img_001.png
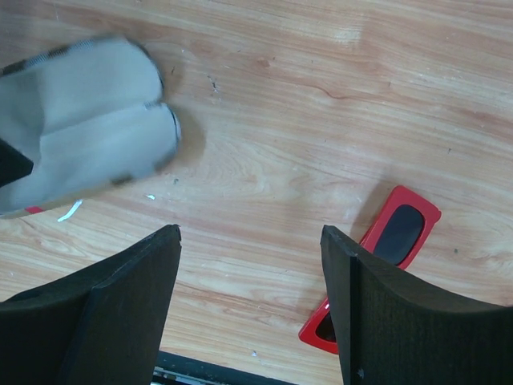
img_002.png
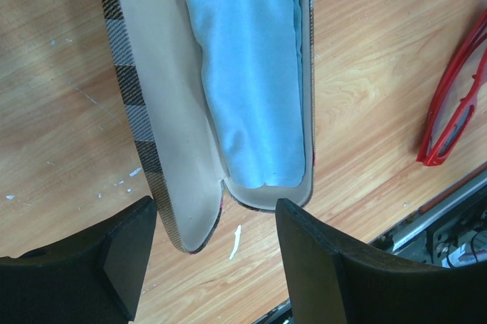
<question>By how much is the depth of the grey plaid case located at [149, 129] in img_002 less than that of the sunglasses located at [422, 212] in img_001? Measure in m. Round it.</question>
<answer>0.13 metres</answer>
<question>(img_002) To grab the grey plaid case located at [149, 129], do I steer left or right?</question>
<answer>left</answer>
